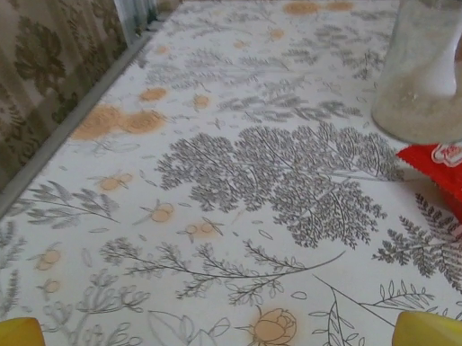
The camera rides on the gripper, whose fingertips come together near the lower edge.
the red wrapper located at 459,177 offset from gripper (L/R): 12.2 centimetres to the right.
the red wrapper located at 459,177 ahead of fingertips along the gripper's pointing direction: 9.3 centimetres.
